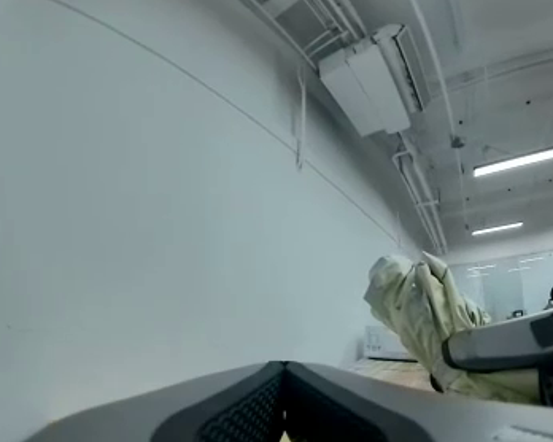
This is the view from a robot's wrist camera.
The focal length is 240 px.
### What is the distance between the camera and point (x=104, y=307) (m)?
Looks like 0.572 m.

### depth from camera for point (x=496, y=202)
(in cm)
Looks like 395.7 cm.

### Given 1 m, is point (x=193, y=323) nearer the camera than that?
yep

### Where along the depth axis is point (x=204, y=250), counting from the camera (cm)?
Around 87.5 cm.

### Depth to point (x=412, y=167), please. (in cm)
About 253.4 cm.

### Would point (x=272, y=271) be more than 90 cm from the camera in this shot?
yep

